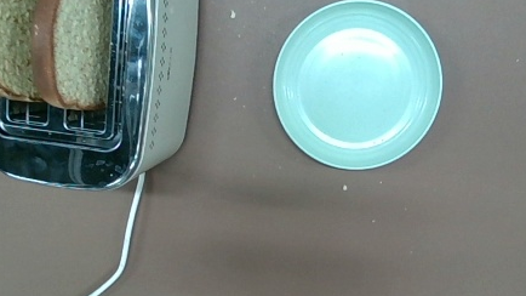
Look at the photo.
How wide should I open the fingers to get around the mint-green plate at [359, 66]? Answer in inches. about 7.8in
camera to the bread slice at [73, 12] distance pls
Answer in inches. about 14.6in
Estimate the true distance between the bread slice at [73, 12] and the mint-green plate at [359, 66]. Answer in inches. about 12.7in
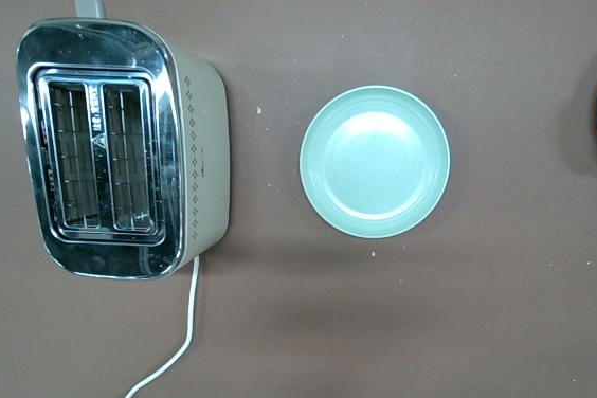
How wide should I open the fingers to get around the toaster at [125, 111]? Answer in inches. about 8.6in
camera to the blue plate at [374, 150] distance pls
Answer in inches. about 21.9in
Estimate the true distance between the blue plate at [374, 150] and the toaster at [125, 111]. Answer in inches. about 11.9in
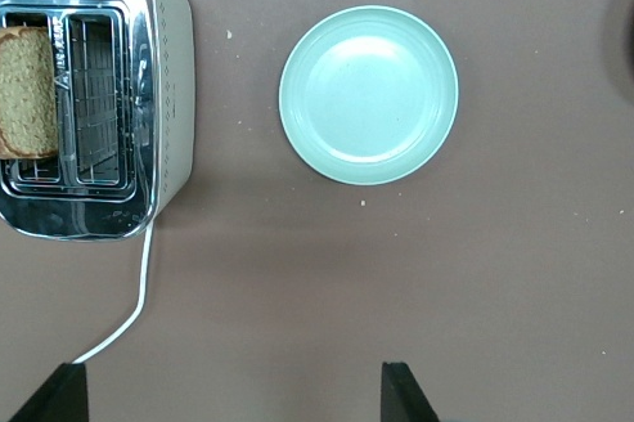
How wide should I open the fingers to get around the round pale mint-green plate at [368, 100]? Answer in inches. about 7.8in
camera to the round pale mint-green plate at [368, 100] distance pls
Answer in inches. about 22.6in
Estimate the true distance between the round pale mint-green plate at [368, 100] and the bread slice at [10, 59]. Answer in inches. about 14.5in
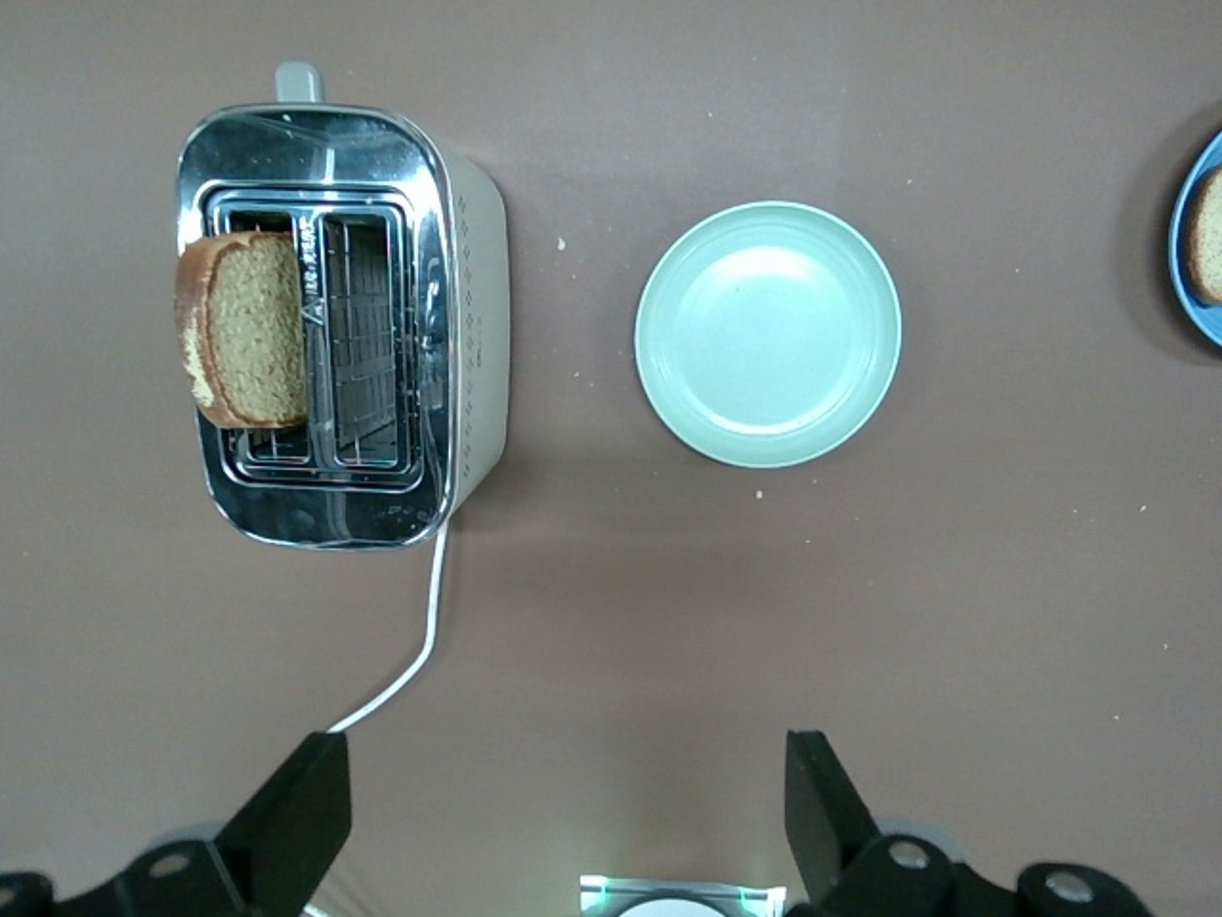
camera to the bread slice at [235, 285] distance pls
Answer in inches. about 14.9in
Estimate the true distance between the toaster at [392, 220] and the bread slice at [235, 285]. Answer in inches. about 3.4in
